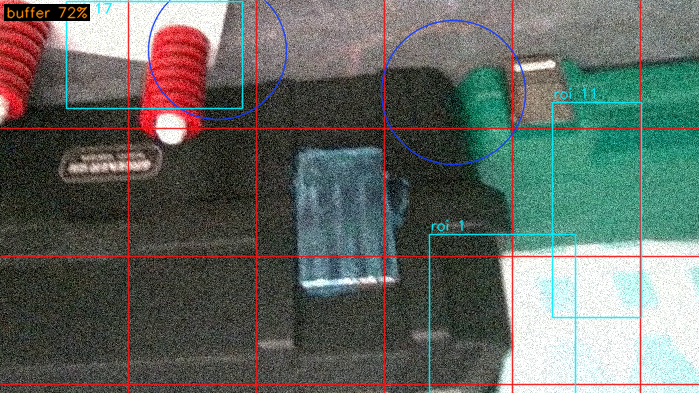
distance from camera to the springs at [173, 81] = 27.2 centimeters.
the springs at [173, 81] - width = 2.9 centimeters.
